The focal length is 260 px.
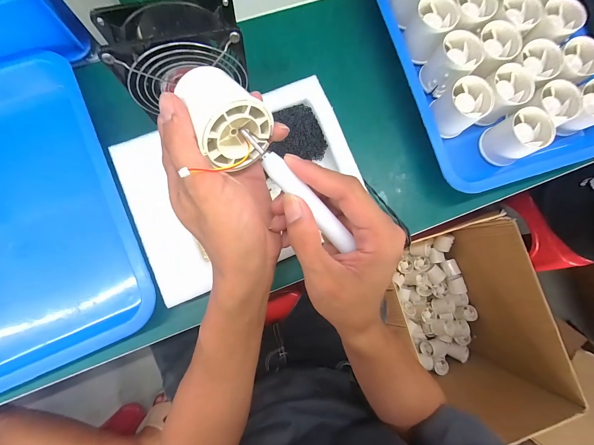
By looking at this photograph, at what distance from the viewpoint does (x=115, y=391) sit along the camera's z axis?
36.75 inches

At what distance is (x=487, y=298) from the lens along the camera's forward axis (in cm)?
84.7

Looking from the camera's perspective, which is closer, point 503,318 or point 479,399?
point 503,318

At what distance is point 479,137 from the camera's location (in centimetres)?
35.1

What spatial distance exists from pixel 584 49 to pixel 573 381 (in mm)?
761

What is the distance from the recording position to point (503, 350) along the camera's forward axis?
843mm

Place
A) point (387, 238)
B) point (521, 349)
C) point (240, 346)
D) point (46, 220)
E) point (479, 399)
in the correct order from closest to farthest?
point (387, 238) < point (240, 346) < point (46, 220) < point (521, 349) < point (479, 399)

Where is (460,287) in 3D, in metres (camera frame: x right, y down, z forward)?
(0.574, 0.227, 0.919)

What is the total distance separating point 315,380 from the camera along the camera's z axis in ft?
1.328

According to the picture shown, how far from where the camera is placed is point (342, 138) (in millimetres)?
309

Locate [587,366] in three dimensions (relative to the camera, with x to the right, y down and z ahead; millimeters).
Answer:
(888, 439, 803)

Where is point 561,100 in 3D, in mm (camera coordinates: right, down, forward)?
(329, -152, 327)

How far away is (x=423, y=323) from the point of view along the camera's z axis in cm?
95.4

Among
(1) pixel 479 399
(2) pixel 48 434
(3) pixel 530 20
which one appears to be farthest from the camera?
(1) pixel 479 399

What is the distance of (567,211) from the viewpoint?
60.1 centimetres

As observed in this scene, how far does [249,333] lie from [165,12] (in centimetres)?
50.3

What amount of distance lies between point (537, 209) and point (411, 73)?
1.944 feet

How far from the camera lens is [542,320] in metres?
0.676

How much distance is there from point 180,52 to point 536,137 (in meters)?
0.402

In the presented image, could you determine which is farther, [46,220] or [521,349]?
[521,349]

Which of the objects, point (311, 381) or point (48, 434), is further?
point (48, 434)

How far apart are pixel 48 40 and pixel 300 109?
29.0 cm

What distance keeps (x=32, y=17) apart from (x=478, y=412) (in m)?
1.385
